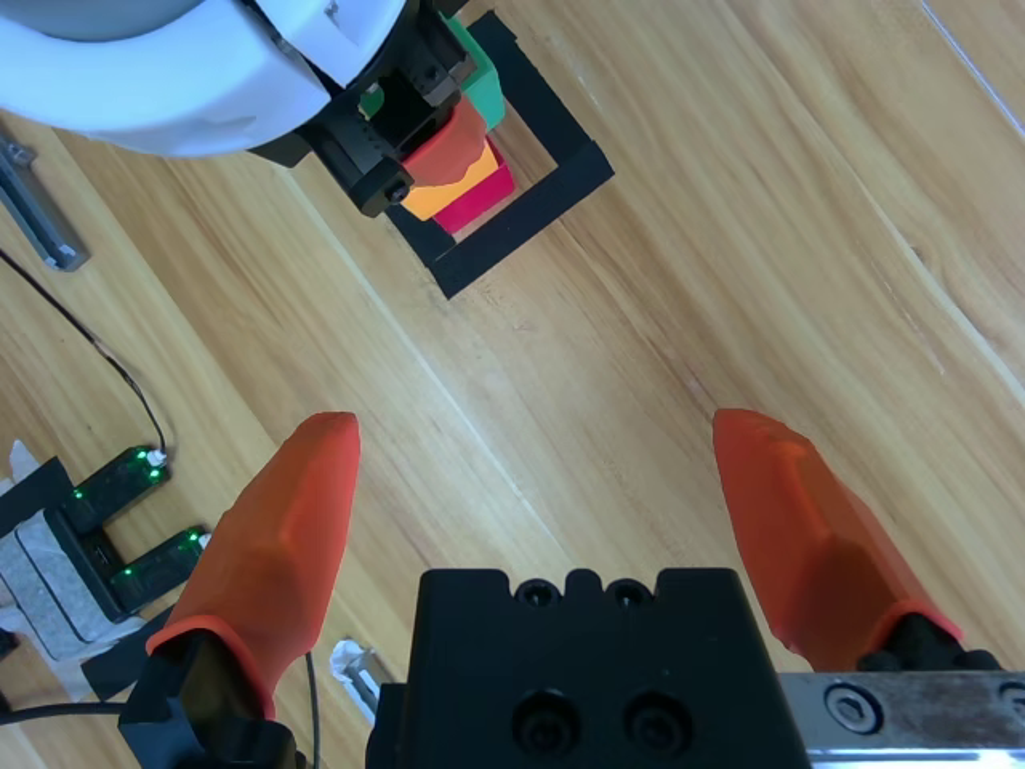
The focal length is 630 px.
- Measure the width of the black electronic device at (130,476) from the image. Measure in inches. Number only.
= 1.0
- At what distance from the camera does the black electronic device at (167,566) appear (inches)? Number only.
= 12.9
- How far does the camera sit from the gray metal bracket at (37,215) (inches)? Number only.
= 12.7
